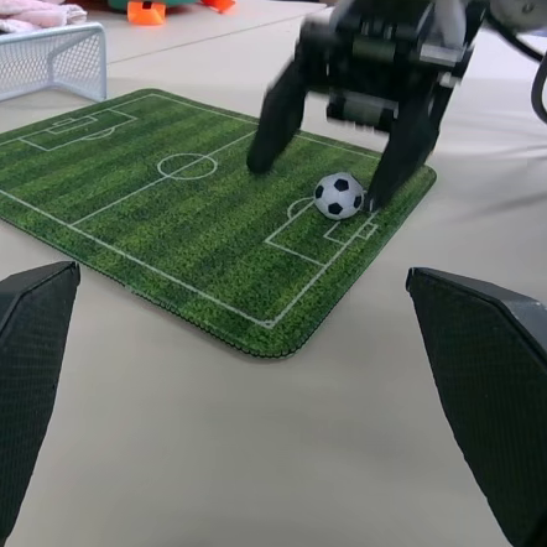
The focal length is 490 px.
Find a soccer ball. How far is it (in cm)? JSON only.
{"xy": [338, 194], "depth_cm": 23.9}
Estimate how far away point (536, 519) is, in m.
0.064
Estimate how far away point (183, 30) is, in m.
0.628
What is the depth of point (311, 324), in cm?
18.0
